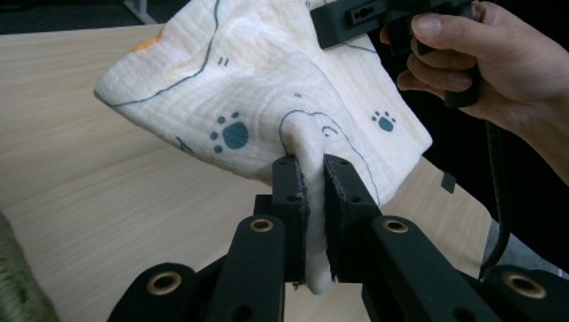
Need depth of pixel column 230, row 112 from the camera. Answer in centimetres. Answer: 10.2 centimetres.
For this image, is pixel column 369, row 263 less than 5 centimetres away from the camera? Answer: No.
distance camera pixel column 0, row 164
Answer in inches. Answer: 9.9 inches.
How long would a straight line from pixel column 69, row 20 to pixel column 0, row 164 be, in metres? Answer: 1.660 metres.
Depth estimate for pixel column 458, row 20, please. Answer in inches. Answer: 6.8 inches.
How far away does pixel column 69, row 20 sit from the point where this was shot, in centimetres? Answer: 147.7 centimetres.
